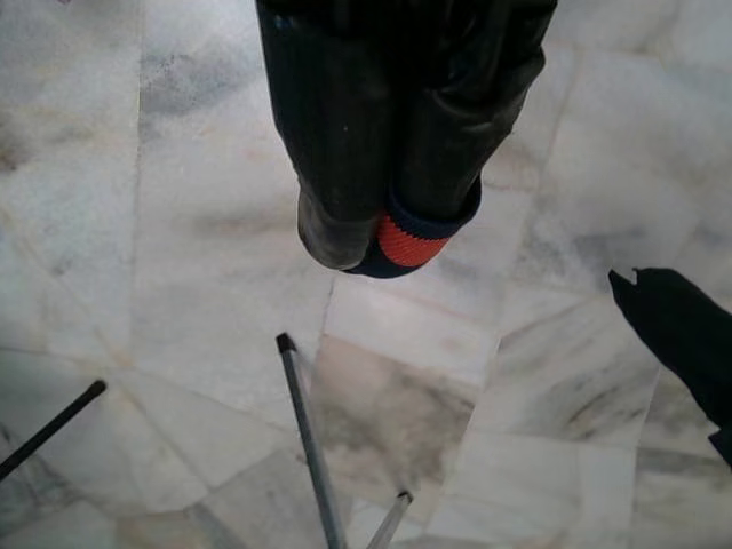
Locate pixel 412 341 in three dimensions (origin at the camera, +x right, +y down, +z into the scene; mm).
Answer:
(76, 104, 764)

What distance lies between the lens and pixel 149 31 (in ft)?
1.943

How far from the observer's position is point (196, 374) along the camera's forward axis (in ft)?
2.605

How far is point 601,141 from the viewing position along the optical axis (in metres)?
0.633

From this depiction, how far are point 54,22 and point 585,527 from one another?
1.255 m

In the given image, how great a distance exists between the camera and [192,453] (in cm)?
85.7

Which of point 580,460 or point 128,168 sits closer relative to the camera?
point 128,168

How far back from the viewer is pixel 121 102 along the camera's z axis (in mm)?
625

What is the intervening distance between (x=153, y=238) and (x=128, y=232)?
0.039 m

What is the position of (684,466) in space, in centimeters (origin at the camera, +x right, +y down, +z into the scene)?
(61.4, 36.2, 87.4)

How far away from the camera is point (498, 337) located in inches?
30.01

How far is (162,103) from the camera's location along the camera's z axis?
0.624 meters

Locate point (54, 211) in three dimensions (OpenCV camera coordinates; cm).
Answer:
(-46.9, -10.2, 68.2)

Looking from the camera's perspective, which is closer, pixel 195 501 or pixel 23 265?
pixel 23 265

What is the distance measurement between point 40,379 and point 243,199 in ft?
1.651

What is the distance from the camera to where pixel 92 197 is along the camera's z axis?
676mm

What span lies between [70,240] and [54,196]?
0.232 ft

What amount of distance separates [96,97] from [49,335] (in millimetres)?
405

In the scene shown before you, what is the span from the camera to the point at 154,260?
2.346ft

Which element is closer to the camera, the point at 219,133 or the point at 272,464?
the point at 219,133

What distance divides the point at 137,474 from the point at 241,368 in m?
0.328
